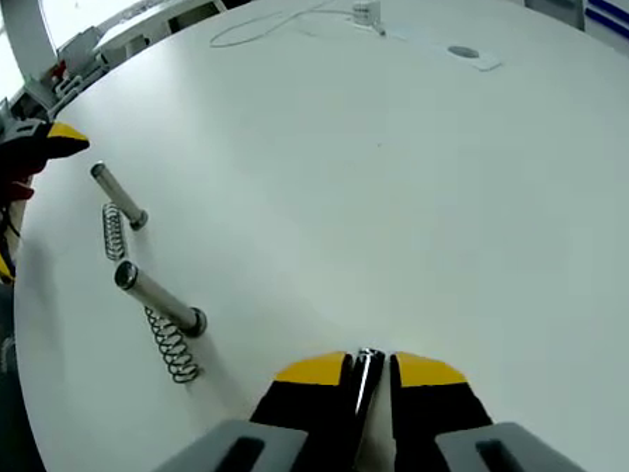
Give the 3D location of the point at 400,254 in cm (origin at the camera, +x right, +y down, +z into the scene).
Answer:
(4.4, 1.0, 14.9)

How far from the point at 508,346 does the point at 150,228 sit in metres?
0.231

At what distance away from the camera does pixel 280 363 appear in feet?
0.424

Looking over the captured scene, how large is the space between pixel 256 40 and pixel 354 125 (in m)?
0.310

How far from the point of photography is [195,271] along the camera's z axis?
16.5 centimetres

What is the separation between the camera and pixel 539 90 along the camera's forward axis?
0.719 ft

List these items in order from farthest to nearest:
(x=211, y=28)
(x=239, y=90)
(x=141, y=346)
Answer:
1. (x=211, y=28)
2. (x=239, y=90)
3. (x=141, y=346)

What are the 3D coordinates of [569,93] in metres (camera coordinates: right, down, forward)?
(0.283, -0.163, 0.214)

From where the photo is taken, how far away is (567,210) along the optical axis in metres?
0.140

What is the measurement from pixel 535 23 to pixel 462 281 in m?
0.668

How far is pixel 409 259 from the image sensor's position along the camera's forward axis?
14.6 centimetres

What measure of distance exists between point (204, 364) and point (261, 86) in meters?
0.262

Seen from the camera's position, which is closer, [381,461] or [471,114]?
[381,461]

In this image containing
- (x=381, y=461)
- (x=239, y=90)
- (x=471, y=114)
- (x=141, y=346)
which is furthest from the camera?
(x=239, y=90)

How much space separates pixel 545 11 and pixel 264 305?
1.418m

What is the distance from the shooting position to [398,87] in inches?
9.47

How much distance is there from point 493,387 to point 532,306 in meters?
0.047

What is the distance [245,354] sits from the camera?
134 millimetres

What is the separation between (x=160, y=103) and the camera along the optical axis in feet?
1.029

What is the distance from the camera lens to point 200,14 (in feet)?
6.304

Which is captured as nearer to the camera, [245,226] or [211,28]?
[245,226]

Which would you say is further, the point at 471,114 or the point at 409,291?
the point at 471,114

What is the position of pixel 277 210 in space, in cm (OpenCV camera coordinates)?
(-2.3, -1.6, 18.0)
